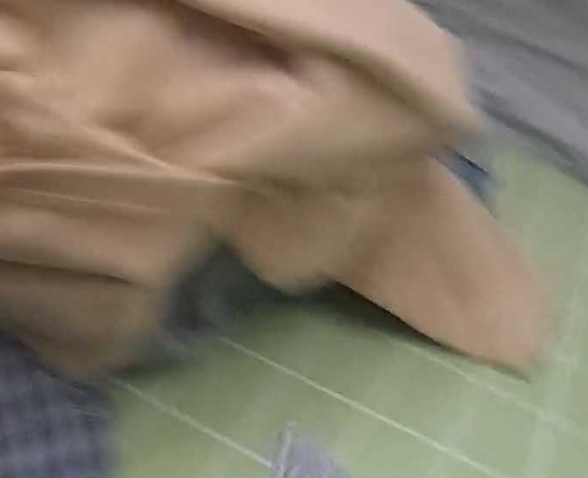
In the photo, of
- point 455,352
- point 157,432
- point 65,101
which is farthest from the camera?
point 455,352

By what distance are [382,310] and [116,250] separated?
153mm

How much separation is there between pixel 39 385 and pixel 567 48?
1.503 feet

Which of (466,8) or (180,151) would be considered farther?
(466,8)

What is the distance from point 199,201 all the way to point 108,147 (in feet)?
0.108

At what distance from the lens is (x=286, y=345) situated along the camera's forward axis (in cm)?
28.3

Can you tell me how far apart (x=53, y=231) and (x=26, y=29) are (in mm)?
74

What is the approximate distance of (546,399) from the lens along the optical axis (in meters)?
0.280

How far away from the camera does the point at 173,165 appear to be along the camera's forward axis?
19.4cm

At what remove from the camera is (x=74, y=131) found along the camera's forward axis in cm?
18.8

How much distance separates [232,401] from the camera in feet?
0.834

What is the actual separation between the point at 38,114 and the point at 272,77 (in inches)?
2.99

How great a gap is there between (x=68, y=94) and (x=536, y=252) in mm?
286

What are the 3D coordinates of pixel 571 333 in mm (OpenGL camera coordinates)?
(147, -45, -321)

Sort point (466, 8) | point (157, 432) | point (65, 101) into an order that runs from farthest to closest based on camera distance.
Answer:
point (466, 8), point (157, 432), point (65, 101)

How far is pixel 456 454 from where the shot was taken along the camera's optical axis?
248 mm

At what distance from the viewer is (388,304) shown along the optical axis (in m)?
0.297

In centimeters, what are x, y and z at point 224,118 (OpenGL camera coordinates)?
(-2.2, 3.9, -20.7)

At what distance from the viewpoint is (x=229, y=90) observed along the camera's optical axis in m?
0.209

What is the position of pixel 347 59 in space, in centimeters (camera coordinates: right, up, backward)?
(1.8, 6.3, -22.0)

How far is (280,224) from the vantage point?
248 mm

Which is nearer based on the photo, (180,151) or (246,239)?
(180,151)

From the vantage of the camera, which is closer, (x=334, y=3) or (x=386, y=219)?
(x=334, y=3)
